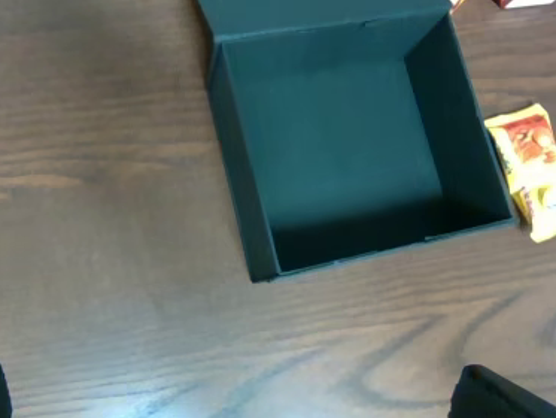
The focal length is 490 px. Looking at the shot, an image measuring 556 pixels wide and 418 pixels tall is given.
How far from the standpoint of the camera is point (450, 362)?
445 millimetres

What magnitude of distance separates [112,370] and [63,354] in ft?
0.14

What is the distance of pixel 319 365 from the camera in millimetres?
415

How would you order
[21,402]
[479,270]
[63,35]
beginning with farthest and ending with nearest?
[479,270], [63,35], [21,402]

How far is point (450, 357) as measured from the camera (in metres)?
0.45

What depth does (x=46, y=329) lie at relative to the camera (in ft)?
1.20

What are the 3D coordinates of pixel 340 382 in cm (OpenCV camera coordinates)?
(5.2, 14.8, 41.7)

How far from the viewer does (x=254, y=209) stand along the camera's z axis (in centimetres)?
36.2

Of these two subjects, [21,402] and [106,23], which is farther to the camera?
[106,23]

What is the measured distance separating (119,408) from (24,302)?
11.4 centimetres

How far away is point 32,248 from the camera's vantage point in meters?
0.38

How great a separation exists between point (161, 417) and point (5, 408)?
31.5 centimetres

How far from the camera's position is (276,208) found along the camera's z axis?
1.412 feet

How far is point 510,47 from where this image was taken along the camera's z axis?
1.718 ft

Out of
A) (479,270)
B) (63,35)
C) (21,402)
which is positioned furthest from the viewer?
(479,270)

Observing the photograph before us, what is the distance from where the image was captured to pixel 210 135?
429 millimetres

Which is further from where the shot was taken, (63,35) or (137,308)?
(63,35)

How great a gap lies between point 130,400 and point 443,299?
28.7 cm

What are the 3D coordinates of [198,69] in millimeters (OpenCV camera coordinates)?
(-73, -127, 438)

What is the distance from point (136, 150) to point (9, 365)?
20.2 centimetres

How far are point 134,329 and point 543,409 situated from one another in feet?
1.15

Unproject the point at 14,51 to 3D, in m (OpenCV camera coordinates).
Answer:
(-0.230, -0.137, 0.400)

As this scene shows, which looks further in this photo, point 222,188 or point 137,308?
point 222,188
